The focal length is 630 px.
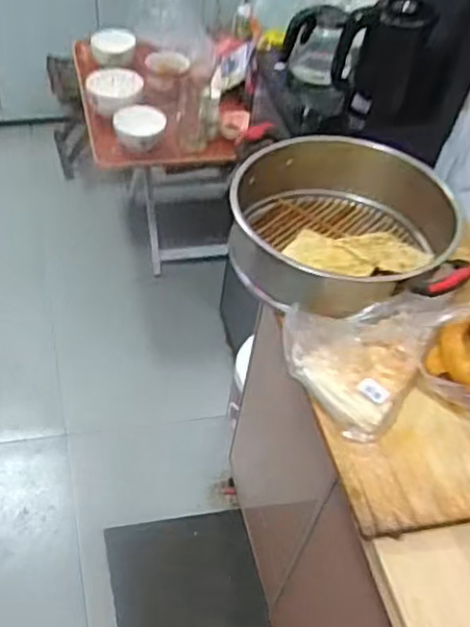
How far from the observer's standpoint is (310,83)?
1493 millimetres

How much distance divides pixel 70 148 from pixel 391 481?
2130 mm

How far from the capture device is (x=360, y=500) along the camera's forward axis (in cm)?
70.7

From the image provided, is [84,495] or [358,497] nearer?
[358,497]

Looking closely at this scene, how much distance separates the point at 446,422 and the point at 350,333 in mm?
163

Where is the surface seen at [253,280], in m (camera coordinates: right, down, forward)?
(0.023, -0.038, 0.951)

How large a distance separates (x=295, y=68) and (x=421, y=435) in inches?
37.60

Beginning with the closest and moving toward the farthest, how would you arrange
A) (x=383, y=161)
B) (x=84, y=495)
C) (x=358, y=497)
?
1. (x=358, y=497)
2. (x=383, y=161)
3. (x=84, y=495)

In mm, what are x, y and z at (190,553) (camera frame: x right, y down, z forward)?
(-99, 556, 1379)

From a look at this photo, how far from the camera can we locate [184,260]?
2.121 meters

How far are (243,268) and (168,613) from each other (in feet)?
2.589

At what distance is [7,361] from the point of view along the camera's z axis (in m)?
1.816

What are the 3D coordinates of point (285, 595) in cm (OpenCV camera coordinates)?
(9.9, 52.2, 109.9)

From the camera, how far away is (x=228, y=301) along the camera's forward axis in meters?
1.961

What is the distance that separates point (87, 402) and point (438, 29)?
1.099 metres

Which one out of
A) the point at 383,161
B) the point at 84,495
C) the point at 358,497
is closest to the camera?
the point at 358,497

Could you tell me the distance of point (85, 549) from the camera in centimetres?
135.1

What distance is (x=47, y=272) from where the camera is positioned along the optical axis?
2.235 metres

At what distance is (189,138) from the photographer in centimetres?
176.7

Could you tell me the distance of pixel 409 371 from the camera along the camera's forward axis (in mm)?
819

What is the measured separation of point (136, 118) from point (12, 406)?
31.15 inches

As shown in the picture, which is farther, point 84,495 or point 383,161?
point 84,495
